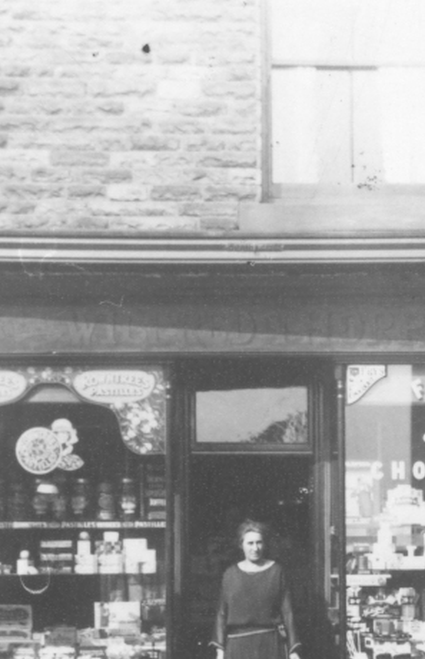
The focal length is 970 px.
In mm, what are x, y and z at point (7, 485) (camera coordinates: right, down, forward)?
(-1469, 1122, 7035)

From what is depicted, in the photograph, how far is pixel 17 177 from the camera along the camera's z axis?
6913 mm

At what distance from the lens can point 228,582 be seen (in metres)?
6.78

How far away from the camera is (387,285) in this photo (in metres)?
6.65

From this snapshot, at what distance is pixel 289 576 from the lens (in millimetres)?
7188

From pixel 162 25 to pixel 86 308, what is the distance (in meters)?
2.08

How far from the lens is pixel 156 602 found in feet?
22.8

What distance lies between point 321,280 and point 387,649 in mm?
2690

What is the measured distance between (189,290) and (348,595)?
2.45 m

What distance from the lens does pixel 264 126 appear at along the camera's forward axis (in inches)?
277

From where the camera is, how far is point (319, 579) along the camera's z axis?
6840 mm

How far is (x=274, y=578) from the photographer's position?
6728 millimetres

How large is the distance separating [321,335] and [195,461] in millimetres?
1318

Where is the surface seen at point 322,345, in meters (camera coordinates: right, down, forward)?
(0.77, 0.11, 6.74)

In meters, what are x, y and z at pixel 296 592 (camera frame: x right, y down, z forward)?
(0.63, 1.97, 7.20)

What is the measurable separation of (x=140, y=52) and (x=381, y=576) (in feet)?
13.5

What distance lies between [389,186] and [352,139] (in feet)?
1.45

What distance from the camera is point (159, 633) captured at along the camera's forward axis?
690cm
